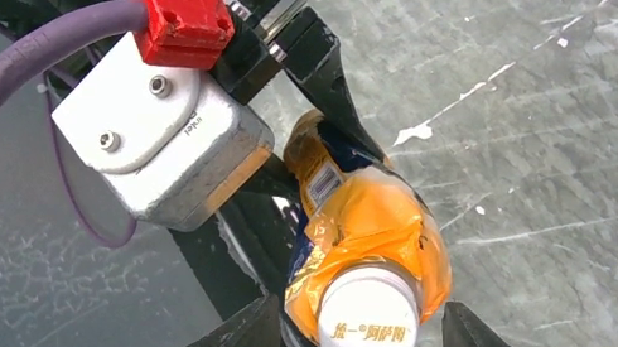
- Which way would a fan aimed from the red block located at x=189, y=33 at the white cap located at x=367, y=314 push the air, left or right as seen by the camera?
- Right
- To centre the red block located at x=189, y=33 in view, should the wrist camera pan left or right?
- Left
